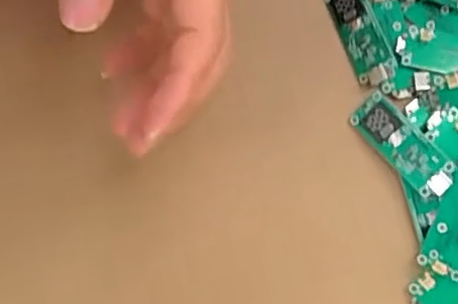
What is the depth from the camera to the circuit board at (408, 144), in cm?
26.0
